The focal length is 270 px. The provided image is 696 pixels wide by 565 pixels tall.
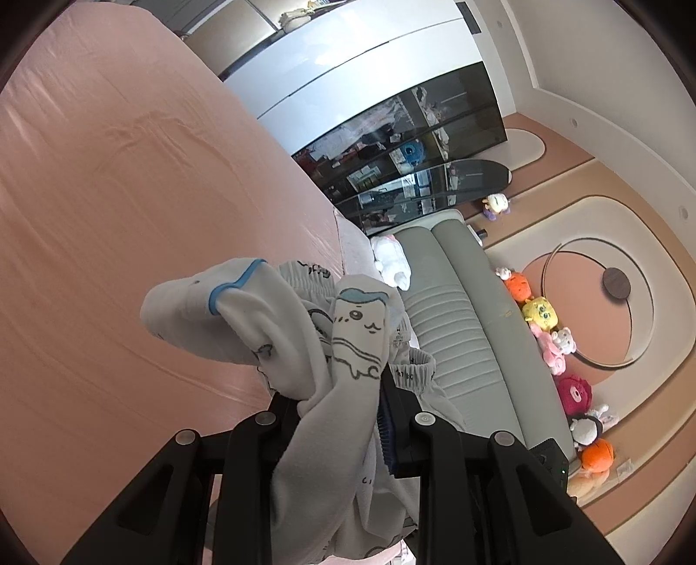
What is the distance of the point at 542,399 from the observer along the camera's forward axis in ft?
2.804

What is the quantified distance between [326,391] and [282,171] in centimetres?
106.3

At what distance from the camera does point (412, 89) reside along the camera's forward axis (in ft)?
5.103

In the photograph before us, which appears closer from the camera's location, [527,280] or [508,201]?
[527,280]

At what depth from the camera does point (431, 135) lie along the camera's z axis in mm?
1881

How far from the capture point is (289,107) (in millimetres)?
1566

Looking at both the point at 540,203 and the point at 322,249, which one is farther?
the point at 540,203

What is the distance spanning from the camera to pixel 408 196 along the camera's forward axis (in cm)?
228.1

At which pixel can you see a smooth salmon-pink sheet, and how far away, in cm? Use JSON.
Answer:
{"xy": [130, 208], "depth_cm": 31.5}

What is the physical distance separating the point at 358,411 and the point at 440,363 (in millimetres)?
1150

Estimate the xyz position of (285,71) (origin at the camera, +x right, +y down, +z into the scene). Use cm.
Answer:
(-39.6, -157.7, 132.9)

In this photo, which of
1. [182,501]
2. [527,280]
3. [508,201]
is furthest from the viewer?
[508,201]

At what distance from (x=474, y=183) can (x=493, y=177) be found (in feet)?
0.699

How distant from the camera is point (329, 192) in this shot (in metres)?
2.263

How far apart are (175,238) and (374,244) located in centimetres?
114.4

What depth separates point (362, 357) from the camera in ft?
0.324

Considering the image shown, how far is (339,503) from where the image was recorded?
0.071m

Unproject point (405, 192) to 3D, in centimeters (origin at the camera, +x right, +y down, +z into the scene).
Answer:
(56.4, -96.7, 225.9)
